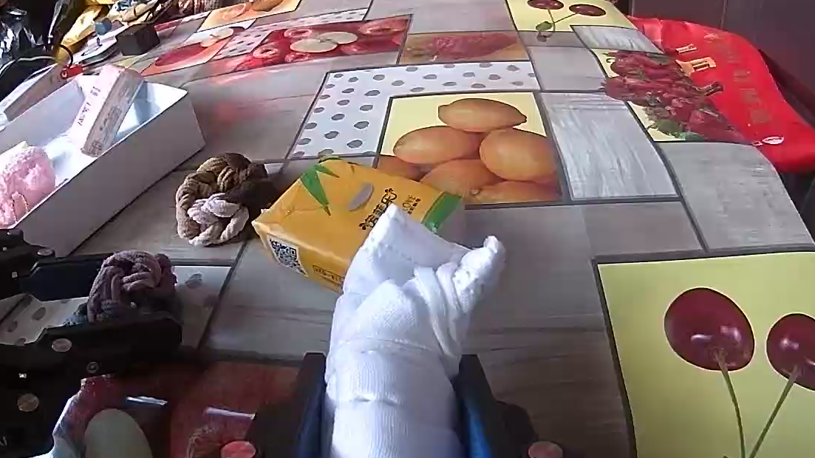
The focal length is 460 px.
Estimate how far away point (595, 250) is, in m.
0.18
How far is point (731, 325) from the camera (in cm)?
13.9
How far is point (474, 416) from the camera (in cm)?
9.0
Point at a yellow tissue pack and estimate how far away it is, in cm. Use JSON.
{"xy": [321, 219], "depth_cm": 17.8}
